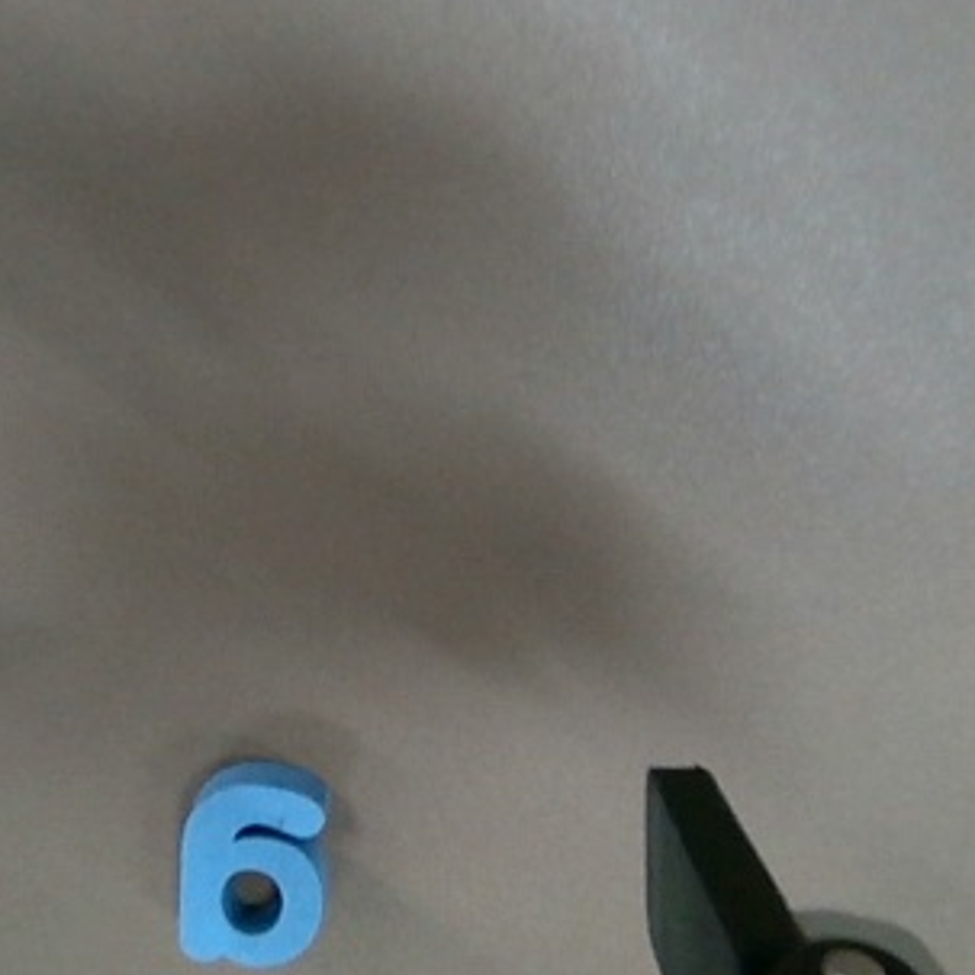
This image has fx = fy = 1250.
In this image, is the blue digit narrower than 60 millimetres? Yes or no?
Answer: Yes
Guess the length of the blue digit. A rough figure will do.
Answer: ~34 millimetres
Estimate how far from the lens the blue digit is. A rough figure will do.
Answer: ~206 millimetres
